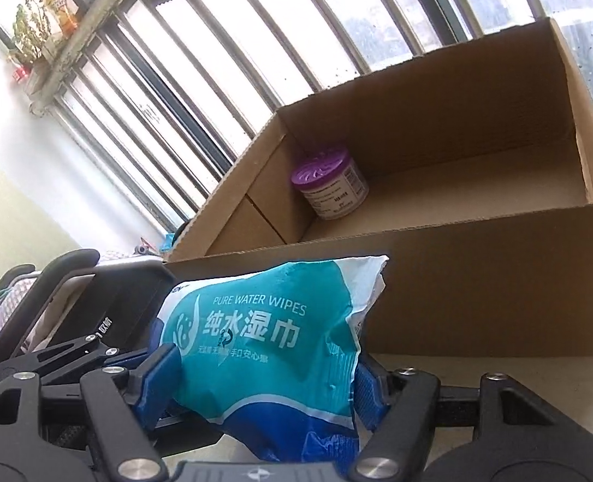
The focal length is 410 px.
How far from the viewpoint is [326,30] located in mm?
708

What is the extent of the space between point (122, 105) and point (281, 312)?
1.25m

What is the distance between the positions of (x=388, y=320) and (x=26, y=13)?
1448mm

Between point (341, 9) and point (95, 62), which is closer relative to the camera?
point (341, 9)

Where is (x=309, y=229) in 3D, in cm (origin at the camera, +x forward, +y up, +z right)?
(40.5, 1.1, 1.3)

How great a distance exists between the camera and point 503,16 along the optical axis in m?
0.54

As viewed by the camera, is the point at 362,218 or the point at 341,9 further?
the point at 341,9

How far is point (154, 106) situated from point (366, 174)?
887 mm

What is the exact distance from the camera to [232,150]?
1068 mm

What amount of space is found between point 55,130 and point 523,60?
1.67 m

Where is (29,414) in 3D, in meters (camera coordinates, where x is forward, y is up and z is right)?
(0.058, -0.032, -0.048)

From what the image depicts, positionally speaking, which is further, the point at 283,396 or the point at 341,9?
the point at 341,9

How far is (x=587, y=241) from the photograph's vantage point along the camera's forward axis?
4.79 inches

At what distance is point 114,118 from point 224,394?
4.324 ft

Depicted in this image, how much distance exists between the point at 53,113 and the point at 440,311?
5.472 ft

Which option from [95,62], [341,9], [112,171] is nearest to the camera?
[341,9]

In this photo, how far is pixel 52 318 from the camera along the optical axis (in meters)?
0.50

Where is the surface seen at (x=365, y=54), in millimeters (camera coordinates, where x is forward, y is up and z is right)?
(721, 357, 138)

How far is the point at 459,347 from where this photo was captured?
21.2 centimetres

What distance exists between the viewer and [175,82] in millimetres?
951

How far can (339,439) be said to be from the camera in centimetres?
9.5

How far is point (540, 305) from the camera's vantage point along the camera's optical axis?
0.16 metres

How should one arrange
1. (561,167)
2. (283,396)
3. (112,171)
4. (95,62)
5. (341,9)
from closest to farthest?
(283,396) < (561,167) < (341,9) < (95,62) < (112,171)
